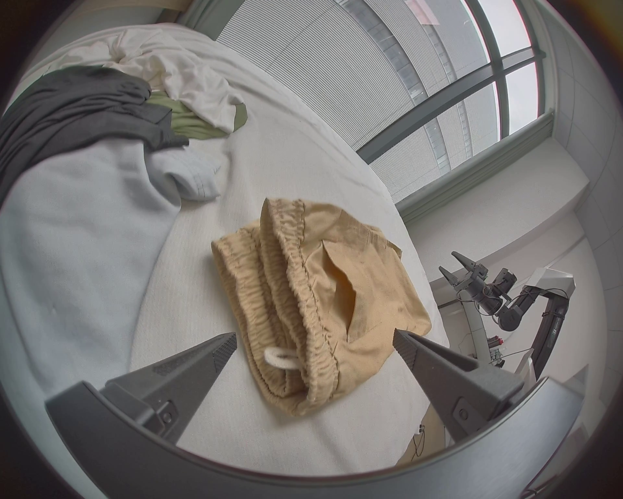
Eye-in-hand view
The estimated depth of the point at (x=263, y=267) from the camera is 12.1 centimeters.
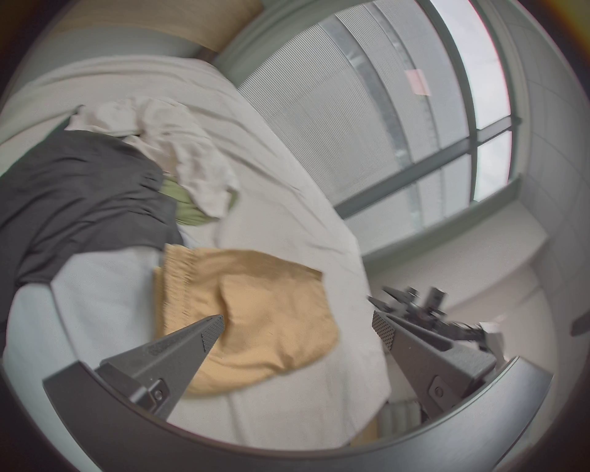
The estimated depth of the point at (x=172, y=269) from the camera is 14.1 centimeters.
